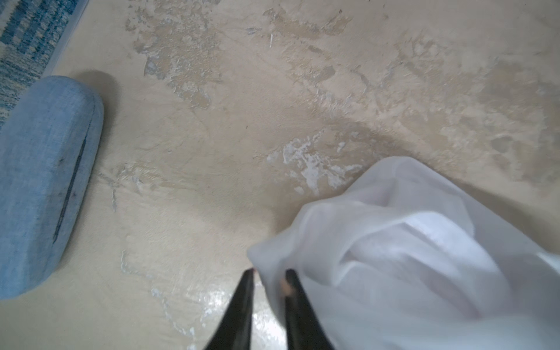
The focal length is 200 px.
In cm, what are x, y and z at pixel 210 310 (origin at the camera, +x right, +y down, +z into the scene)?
(-4.6, 10.3, 15.2)

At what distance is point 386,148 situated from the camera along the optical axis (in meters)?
0.154

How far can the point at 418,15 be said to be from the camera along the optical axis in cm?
16.3

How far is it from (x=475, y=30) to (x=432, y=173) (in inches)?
4.58

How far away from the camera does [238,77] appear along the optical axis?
0.171m

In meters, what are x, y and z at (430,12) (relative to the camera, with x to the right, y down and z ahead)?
(0.134, -0.122, 0.163)

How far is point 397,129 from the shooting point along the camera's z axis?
0.155m

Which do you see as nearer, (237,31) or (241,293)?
(241,293)

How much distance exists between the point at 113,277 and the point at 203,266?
0.077 meters

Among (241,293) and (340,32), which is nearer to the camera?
(241,293)

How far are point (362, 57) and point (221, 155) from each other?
14.1 centimetres

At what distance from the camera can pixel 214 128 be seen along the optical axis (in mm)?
168

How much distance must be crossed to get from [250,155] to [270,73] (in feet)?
0.224

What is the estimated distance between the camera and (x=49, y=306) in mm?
163

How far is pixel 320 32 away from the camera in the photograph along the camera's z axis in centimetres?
16.9

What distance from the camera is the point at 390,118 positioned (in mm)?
156

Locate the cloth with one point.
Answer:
[409,242]

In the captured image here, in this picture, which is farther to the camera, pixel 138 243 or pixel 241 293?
pixel 138 243

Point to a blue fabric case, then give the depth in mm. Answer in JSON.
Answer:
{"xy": [45, 181], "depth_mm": 139}
